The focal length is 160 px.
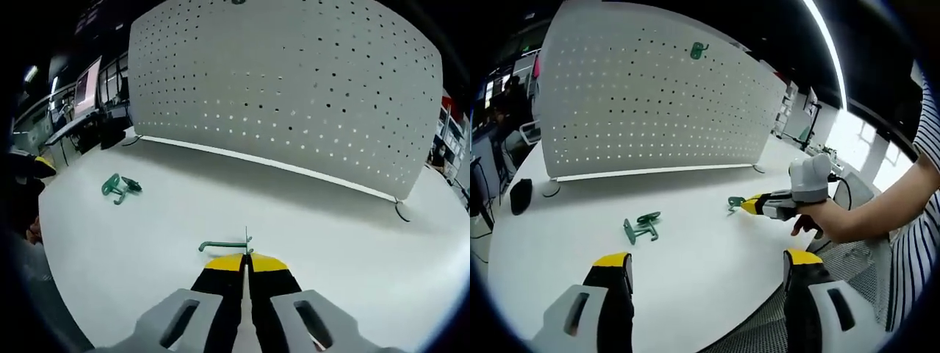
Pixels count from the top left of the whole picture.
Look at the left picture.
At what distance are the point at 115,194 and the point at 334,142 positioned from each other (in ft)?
1.182

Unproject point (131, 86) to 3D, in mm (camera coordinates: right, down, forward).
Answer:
(-304, -253, 274)

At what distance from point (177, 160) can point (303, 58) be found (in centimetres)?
27.7

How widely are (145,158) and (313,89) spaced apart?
33.1cm

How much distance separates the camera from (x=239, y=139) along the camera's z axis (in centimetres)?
27.1

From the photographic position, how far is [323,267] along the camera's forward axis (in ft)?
0.412

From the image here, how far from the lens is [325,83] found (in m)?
0.168

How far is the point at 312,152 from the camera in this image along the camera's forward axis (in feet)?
0.777

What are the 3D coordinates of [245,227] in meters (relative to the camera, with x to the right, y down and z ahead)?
(0.002, 0.051, 0.167)

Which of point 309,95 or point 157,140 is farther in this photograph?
point 157,140

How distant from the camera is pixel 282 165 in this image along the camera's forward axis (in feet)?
0.903

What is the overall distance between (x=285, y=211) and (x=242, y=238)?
0.068m

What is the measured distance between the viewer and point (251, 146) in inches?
10.67

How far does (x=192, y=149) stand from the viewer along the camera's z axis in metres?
0.314

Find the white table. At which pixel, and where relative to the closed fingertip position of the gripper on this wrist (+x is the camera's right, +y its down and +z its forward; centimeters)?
(353, 242), offset (12.6, 2.2, 2.0)

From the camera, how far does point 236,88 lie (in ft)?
0.720

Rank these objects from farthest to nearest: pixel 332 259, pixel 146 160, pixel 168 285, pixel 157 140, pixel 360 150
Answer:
pixel 157 140 → pixel 146 160 → pixel 360 150 → pixel 332 259 → pixel 168 285

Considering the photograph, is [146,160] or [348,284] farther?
[146,160]
